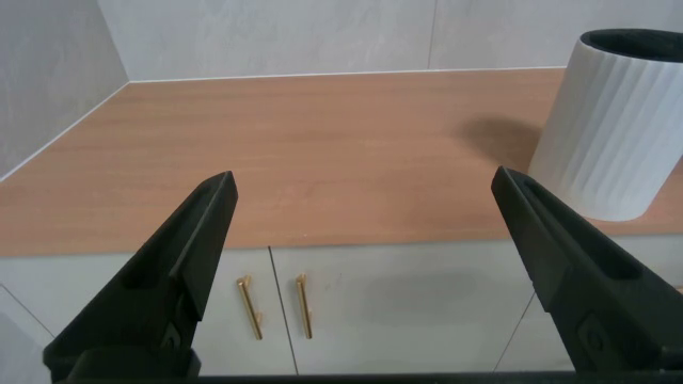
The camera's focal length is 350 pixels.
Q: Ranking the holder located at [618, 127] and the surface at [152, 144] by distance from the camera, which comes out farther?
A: the surface at [152, 144]
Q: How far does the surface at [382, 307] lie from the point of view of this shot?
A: approximately 54.4 centimeters
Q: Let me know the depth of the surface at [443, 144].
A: approximately 60.3 centimeters
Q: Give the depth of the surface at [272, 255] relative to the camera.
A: approximately 44.7 centimeters
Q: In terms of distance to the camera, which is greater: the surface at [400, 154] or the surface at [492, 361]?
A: the surface at [492, 361]
